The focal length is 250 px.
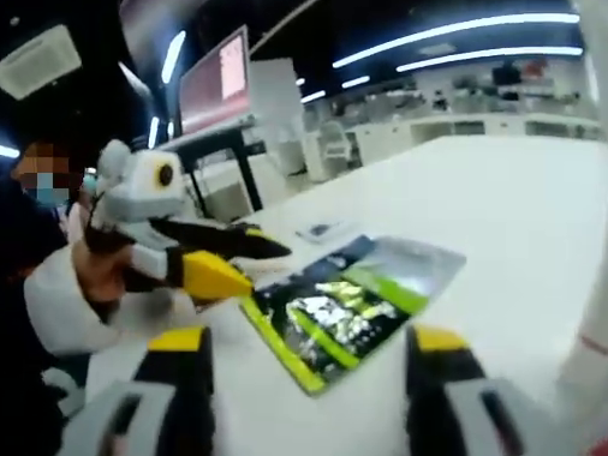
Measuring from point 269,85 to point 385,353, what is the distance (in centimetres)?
479.9

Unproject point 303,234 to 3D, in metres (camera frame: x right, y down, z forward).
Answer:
(-0.001, 0.009, 0.329)

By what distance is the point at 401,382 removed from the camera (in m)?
0.108

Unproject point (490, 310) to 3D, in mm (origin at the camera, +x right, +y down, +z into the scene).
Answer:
(123, 56, 127)

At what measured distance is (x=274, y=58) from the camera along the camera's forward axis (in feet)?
13.439

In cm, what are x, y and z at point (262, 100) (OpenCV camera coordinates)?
(-76.1, -230.4, 409.1)

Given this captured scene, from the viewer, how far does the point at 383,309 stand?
16.4 centimetres

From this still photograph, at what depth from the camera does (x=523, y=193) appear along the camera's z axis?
251 mm

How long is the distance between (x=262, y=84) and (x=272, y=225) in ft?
14.792

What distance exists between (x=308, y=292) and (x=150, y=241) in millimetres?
138

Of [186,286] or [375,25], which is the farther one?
[375,25]

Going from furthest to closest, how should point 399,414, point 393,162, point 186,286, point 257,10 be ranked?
point 257,10 → point 393,162 → point 186,286 → point 399,414

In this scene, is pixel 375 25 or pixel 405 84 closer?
pixel 375 25

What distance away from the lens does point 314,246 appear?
289 mm

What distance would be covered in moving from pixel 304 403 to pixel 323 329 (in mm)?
57

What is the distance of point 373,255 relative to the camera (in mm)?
236

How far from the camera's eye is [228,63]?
511 mm

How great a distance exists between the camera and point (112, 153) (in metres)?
0.176

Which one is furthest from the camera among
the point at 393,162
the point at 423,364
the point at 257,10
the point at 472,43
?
the point at 472,43

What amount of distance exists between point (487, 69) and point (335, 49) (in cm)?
304.4

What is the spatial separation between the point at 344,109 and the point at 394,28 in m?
2.018

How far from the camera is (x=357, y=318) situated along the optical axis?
163mm
